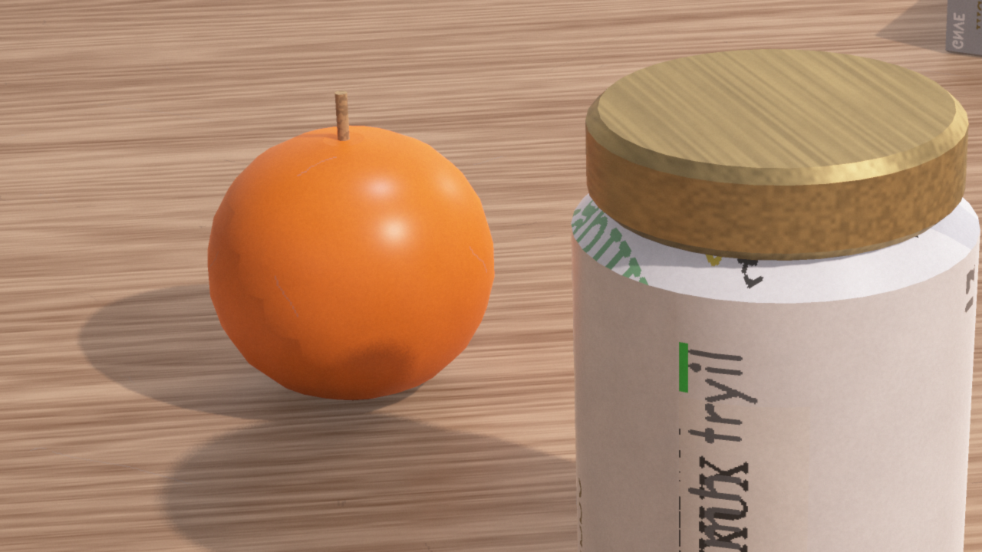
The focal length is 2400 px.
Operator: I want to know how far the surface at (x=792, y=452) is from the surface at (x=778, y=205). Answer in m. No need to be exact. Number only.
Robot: 0.04
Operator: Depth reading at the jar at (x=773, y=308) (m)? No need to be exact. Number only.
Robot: 0.36
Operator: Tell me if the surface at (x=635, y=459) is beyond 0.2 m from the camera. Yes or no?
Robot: Yes
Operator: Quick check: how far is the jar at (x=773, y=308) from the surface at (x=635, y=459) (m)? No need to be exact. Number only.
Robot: 0.04
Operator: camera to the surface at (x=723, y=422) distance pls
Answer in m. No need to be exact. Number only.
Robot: 0.37
